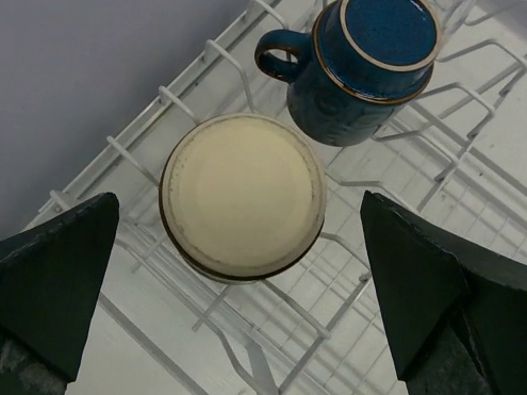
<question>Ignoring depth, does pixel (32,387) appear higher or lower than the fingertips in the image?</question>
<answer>Lower</answer>
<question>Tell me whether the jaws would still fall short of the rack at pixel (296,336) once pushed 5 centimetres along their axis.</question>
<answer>Yes</answer>
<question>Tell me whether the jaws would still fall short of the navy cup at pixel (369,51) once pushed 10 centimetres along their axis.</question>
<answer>No</answer>
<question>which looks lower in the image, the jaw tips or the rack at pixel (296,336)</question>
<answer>The rack at pixel (296,336)</answer>
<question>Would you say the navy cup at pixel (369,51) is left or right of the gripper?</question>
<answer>right</answer>
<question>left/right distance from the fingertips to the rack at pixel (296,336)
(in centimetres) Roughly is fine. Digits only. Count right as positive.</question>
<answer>5</answer>
